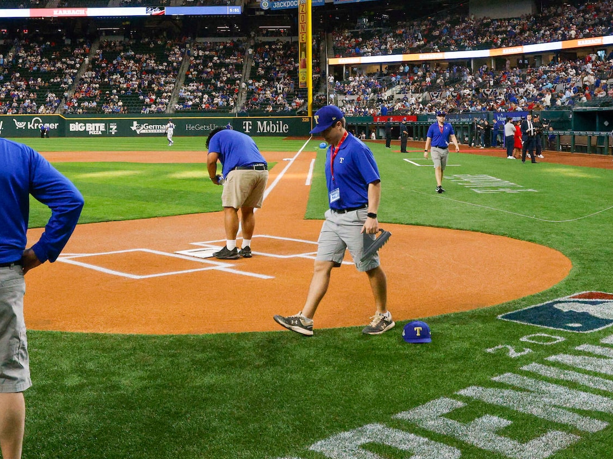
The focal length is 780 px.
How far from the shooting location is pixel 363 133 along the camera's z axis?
54.1 m

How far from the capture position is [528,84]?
155ft

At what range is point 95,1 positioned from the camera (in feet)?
204

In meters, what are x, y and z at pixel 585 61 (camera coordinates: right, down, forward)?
(17.17, -10.37, 47.02)

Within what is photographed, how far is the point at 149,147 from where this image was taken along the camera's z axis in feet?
142

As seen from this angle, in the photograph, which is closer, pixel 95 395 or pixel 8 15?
pixel 95 395

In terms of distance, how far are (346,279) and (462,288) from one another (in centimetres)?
138

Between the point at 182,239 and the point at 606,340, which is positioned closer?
the point at 606,340

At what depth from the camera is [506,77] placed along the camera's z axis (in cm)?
5054

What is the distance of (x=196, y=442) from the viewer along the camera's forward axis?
15.9ft

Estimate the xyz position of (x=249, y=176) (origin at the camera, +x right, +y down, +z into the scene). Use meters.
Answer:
(-0.79, -0.75, 10.79)

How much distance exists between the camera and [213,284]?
9.44 m

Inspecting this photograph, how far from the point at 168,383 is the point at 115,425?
2.87 feet

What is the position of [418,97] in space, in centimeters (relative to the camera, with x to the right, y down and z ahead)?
(756, -902, 5217)

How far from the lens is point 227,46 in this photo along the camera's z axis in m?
63.6

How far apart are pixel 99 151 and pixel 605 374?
118 feet

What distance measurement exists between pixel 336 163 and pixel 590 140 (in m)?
32.8

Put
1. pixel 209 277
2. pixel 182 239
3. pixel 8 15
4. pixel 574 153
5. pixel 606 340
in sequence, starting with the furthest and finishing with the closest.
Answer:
pixel 8 15
pixel 574 153
pixel 182 239
pixel 209 277
pixel 606 340

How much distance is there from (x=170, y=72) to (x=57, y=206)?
192 ft

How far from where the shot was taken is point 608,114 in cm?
3765

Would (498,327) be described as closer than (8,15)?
Yes

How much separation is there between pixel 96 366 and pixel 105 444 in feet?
5.40

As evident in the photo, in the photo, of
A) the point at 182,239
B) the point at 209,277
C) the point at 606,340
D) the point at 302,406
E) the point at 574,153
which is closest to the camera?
the point at 302,406
